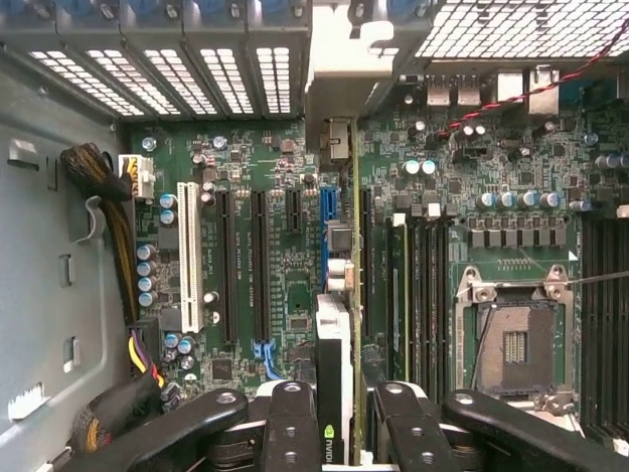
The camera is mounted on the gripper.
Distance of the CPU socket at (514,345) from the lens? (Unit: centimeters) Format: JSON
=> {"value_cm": 24.6}
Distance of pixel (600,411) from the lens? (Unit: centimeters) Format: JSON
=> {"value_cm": 24.8}
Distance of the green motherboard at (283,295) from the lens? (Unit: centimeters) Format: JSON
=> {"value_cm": 24.0}
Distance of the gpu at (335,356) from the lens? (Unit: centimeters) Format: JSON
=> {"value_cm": 12.4}
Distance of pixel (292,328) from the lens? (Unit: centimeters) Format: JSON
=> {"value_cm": 24.1}
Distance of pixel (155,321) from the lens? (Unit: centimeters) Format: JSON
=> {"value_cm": 23.1}
